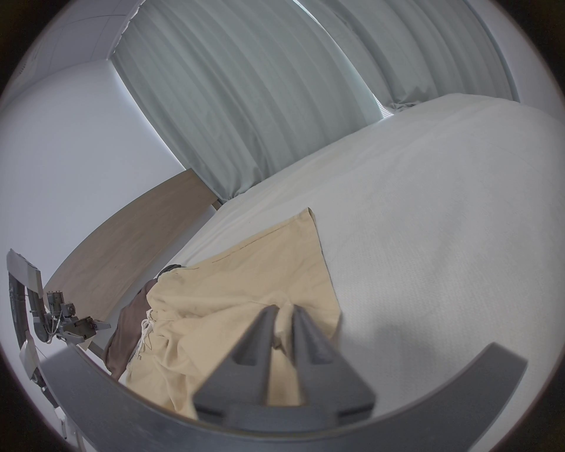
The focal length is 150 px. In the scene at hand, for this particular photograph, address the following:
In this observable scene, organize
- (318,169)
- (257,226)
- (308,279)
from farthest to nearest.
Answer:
1. (318,169)
2. (257,226)
3. (308,279)

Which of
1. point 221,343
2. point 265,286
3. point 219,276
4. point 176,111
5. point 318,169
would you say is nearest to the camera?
point 221,343

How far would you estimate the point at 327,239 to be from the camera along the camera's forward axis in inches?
7.84

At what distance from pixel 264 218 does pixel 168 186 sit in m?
1.077

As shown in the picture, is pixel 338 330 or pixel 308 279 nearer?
pixel 338 330

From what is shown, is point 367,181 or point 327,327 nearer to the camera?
point 327,327

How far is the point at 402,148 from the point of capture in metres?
0.268

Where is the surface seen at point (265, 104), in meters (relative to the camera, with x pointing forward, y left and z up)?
(0.818, 0.103, 0.789)

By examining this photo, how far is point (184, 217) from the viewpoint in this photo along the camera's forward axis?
1.040 m

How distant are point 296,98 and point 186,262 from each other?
1.062 metres

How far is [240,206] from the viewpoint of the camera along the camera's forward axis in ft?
2.543

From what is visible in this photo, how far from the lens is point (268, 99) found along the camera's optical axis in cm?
79.1

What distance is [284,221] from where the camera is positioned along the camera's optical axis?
11.88 inches

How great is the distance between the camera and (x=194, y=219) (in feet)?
3.605

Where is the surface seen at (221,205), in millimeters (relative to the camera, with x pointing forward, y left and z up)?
(1366, 567, 200)

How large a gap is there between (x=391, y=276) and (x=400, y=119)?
753mm

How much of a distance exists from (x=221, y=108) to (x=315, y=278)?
122.5cm

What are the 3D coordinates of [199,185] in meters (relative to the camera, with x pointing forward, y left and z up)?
(1.233, 0.733, 0.371)

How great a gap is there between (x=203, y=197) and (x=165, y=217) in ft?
1.278

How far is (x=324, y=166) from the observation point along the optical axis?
496 mm

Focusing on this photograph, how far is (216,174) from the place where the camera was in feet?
3.999

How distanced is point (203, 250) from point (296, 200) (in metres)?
0.392

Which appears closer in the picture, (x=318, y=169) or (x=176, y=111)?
(x=318, y=169)
